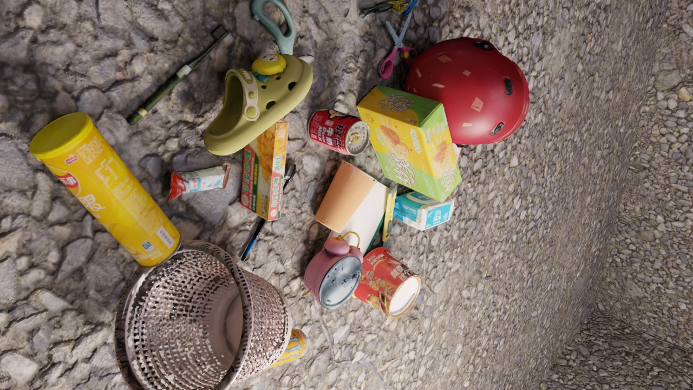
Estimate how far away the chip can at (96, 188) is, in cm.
62.0
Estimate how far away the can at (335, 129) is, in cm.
85.1
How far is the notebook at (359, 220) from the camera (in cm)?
105.0
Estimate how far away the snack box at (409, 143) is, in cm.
95.8
